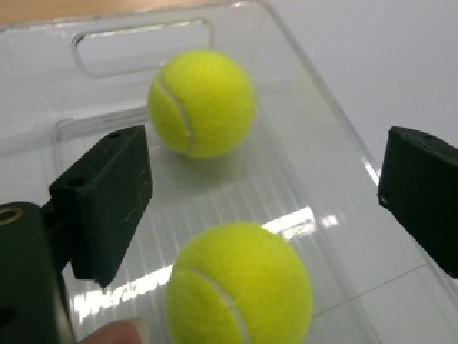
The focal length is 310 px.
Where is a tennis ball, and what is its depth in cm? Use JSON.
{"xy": [238, 295], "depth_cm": 11.7}
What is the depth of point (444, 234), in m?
0.08
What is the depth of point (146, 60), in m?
0.25
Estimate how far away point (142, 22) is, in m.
0.18
